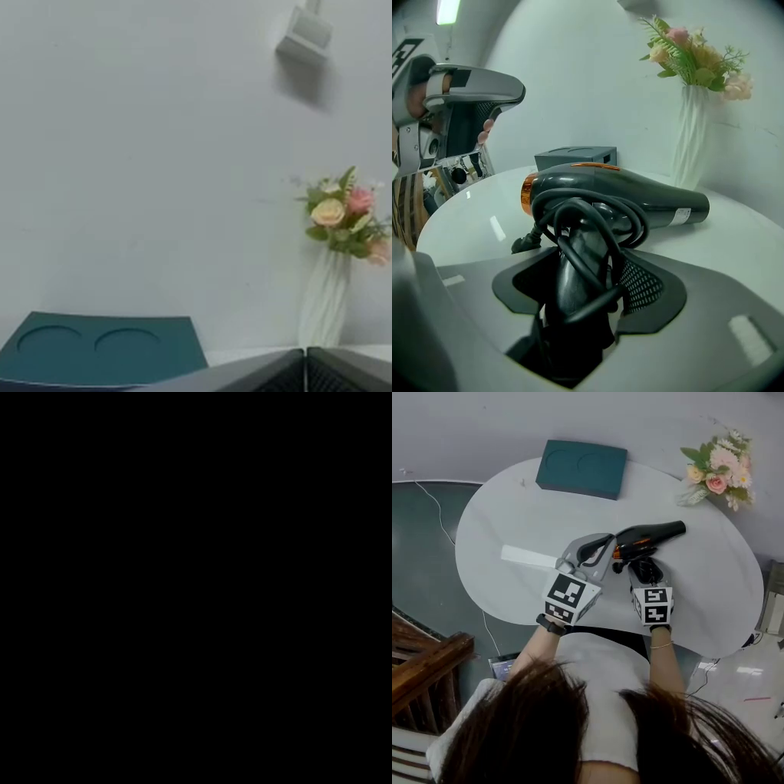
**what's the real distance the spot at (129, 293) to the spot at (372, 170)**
496 mm

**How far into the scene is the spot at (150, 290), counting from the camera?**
345 mm

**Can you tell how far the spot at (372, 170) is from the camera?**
385 mm

